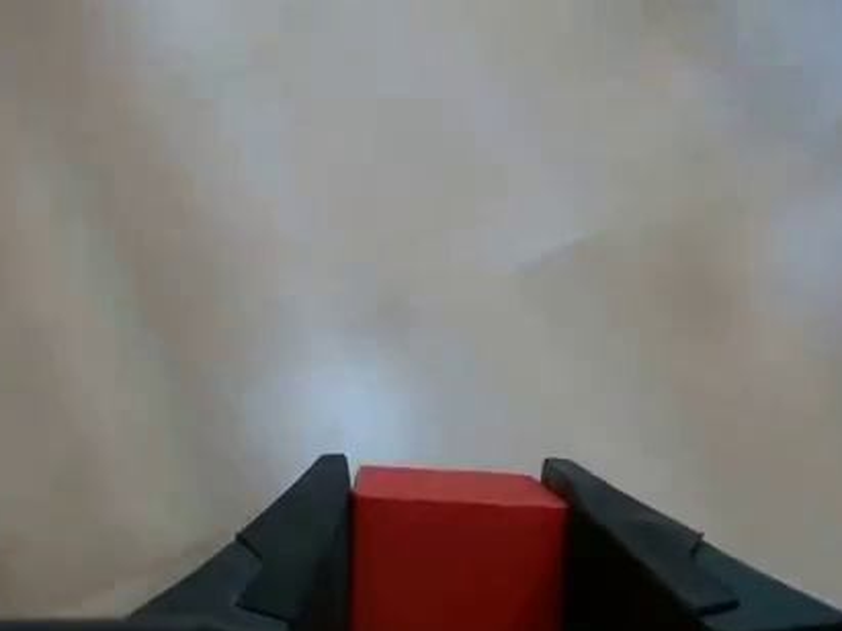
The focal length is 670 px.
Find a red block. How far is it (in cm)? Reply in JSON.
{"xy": [455, 574], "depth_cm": 8.8}
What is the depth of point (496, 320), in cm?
16.4
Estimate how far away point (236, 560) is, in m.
0.070
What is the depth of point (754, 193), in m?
0.193
